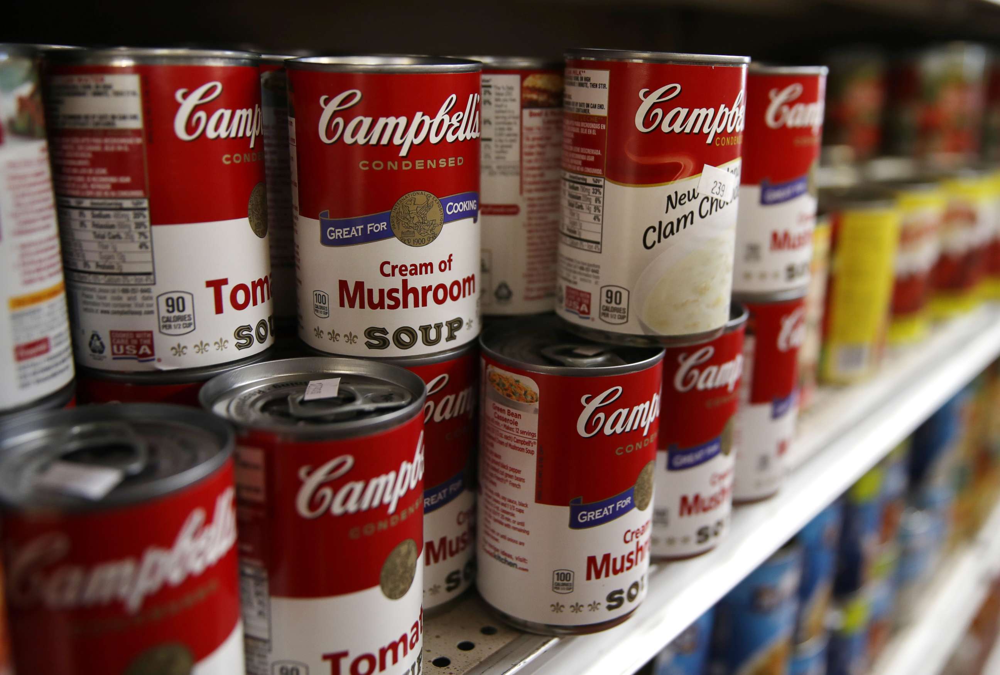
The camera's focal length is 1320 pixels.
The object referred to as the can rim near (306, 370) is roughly 71 mm long.
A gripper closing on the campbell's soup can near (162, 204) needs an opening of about 62 mm.
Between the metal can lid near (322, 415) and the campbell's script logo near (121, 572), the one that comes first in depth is the campbell's script logo.
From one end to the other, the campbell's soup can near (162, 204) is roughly 97 mm.
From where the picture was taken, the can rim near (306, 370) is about 429 mm away.
